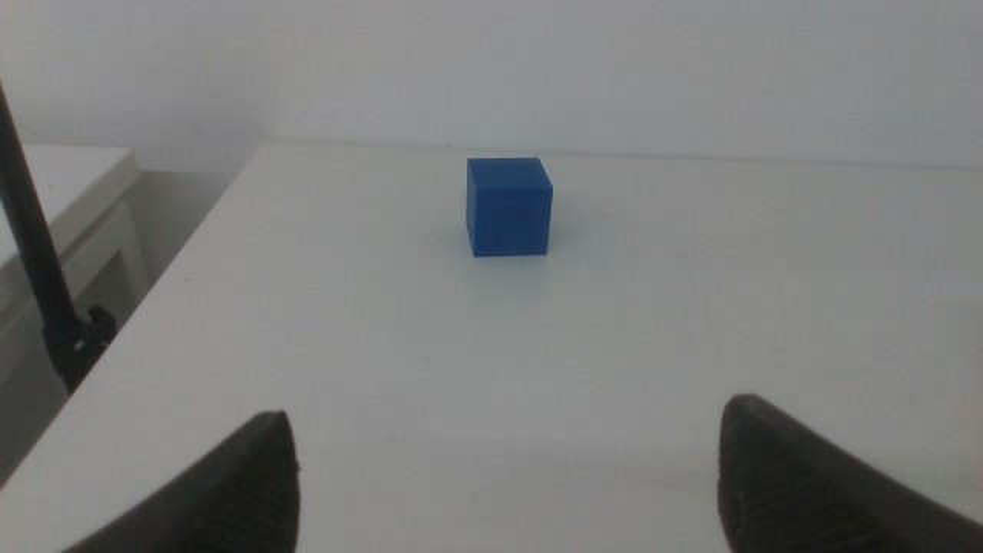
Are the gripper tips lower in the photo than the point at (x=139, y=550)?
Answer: No.
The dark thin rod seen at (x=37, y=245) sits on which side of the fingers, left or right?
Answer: Left.
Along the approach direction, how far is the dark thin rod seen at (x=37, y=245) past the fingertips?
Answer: 31.2cm.
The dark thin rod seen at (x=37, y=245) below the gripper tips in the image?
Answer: No.
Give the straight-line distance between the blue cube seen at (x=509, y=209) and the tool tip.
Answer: 34.1cm.
